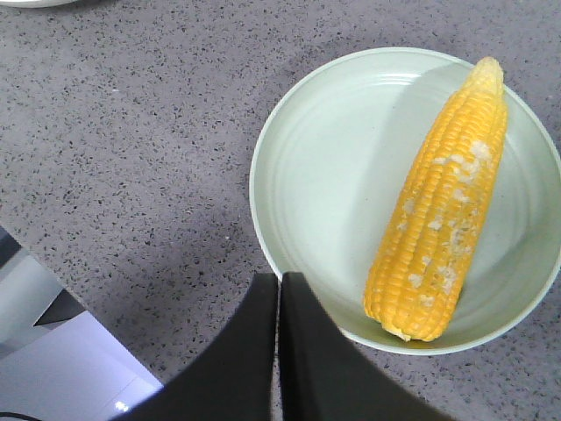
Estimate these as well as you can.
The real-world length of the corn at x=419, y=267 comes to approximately 16.5 cm.
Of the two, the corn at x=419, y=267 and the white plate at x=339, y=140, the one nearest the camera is the corn.
